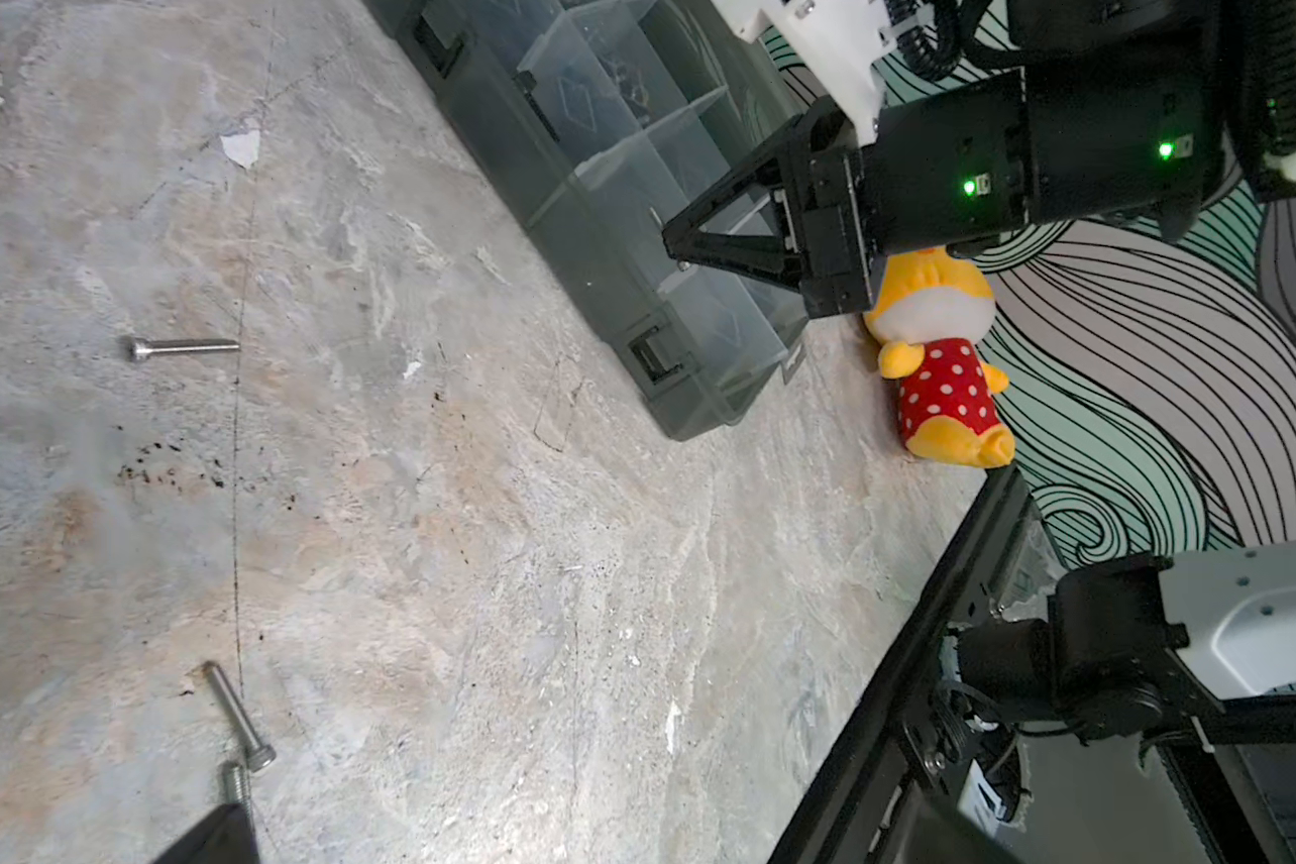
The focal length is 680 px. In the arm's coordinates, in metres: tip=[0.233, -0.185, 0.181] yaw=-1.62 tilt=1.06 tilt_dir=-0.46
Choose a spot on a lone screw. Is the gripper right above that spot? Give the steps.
Lone screw: pixel (182, 346)
Going straight down, the gripper lands at: (276, 803)
Gap right in the picture ≈ -0.061 m
Gap up in the picture ≈ 0.140 m
Picture right, in the arm's axes = (cos(yaw), sin(yaw)) = (cos(-1.62), sin(-1.62)) = (-0.049, -0.999)
Picture up, in the arm's axes = (-sin(yaw), cos(yaw)) = (0.999, -0.049)
Move = gap right × picture right + gap up × picture up = -0.061 × (-0.049, -0.999) + 0.140 × (0.999, -0.049) = (0.143, 0.054) m
Goal = tip + move = (0.233, -0.185) + (0.143, 0.054) = (0.376, -0.131) m
Distance to move = √(0.143² + 0.054²) = 0.153 m
Lined up (within 0.02 m)? 0.153 ≥ 0.02, so no
